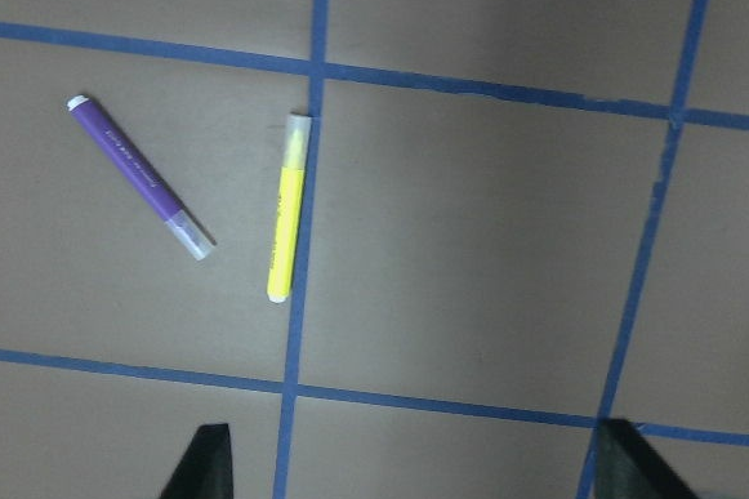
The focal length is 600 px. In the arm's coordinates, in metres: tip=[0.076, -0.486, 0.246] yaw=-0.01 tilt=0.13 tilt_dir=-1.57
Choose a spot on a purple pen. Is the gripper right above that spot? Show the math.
Purple pen: at (97, 124)
Where the gripper would land: (382, 212)
Offset right in the image ≈ -0.188 m
Offset up in the image ≈ 0.066 m
Image right, in the arm's axes = (cos(yaw), sin(yaw)) = (cos(-0.01), sin(-0.01)) = (1.000, -0.010)
Image up, in the arm's axes = (-sin(yaw), cos(yaw)) = (0.010, 1.000)
Move = offset right · image right + offset up · image up = -0.188 · (1.000, -0.010) + 0.066 · (0.010, 1.000) = (-0.187, 0.068) m
Target = tip + move = (0.076, -0.486) + (-0.187, 0.068) = (-0.111, -0.418) m
Distance to move = √((-0.187)² + 0.068²) = 0.199 m
Lined up (within 0.02 m)? 0.199 ≥ 0.02, so no
